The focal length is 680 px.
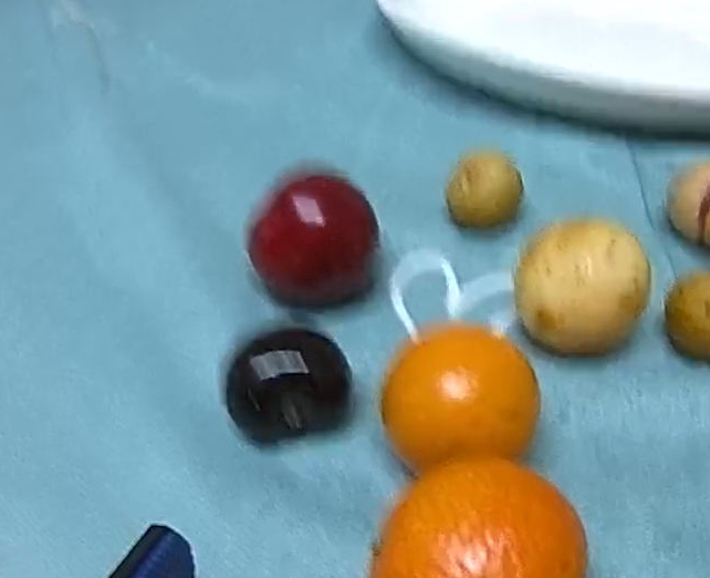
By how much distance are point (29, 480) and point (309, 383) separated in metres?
0.067

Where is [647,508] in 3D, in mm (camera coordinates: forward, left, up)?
(115, -55, -42)

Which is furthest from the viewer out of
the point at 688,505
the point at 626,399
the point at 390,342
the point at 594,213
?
the point at 594,213

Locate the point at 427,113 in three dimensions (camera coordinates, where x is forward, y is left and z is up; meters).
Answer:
(0.238, -0.025, 0.063)

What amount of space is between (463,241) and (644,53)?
0.519ft

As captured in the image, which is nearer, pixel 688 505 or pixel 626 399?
pixel 688 505

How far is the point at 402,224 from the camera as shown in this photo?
0.192 meters

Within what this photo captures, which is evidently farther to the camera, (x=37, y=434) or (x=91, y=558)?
(x=37, y=434)

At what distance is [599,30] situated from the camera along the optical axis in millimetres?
291

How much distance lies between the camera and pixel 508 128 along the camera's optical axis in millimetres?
228

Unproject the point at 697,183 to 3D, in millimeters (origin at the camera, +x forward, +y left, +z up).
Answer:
(175, -96, 32)

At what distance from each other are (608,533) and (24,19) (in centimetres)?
41.0

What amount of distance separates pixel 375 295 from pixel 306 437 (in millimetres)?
46

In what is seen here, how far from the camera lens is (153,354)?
0.159 meters

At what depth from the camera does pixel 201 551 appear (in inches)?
4.72

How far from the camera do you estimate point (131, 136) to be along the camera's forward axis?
0.239 m

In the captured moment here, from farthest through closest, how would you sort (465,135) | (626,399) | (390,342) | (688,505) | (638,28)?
(638,28) → (465,135) → (390,342) → (626,399) → (688,505)

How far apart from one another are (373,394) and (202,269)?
0.210 feet

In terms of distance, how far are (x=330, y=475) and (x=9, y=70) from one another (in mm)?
281

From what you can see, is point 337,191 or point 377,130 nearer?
point 337,191

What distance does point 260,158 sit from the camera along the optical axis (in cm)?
22.2

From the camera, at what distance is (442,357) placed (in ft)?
0.404

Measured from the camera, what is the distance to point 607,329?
0.144 metres
